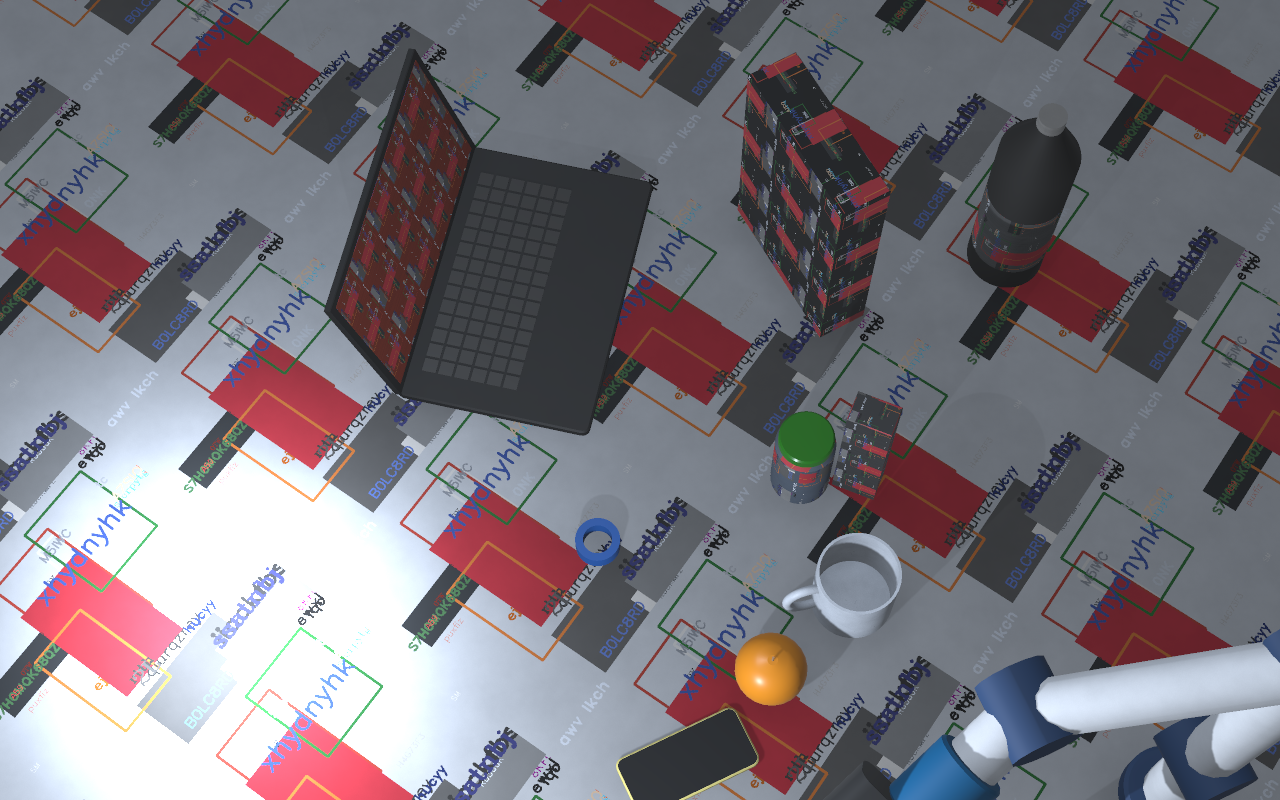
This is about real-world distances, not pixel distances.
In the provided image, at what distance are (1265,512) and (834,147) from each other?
643 mm

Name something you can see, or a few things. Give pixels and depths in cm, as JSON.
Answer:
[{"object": "box", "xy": [866, 444], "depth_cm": 206.5}]

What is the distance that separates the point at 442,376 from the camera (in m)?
2.25

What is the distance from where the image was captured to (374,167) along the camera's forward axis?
2.13m

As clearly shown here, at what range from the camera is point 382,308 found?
217.4cm

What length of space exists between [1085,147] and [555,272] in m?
0.65

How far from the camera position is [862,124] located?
238.2 cm

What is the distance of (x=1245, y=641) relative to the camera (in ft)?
6.99

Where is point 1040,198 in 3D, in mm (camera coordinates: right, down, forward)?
(425, -214, 2098)

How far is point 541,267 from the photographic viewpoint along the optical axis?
90.45 inches

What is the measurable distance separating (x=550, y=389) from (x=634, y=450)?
0.12 metres

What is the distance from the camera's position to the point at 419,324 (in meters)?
2.27

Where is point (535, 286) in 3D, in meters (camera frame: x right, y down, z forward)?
(-0.121, -0.131, 2.289)

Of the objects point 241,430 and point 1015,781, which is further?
point 241,430

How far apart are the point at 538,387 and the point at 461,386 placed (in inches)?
3.44

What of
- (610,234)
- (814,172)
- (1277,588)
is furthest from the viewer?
(610,234)

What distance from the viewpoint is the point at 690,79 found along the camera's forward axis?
7.903ft

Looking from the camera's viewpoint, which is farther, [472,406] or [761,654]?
[472,406]
